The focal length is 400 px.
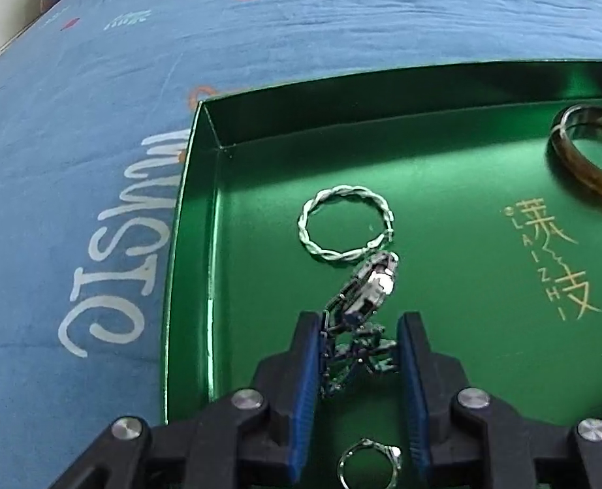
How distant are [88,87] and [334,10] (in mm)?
256

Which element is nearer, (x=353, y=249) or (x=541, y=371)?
(x=541, y=371)

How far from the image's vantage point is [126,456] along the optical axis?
0.204 feet

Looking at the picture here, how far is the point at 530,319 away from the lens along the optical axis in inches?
5.17

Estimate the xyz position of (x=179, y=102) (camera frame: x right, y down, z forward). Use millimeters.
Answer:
(-90, -99, 267)

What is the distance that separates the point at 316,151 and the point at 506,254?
0.351ft

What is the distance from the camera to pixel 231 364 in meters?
0.143

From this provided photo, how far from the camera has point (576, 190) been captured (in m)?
0.162

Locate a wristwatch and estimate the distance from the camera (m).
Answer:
(370, 287), 0.117 m

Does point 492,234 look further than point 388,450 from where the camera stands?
Yes

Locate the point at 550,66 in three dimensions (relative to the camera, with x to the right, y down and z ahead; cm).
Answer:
(14.3, -10.4, 18.4)

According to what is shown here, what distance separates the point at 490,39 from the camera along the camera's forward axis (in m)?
0.280

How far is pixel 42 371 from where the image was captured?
0.153 meters

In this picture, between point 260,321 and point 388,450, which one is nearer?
point 388,450

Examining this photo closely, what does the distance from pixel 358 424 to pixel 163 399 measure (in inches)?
2.45

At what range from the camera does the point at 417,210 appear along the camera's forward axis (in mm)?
171

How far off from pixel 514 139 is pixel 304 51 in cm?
18.2

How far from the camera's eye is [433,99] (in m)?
0.201
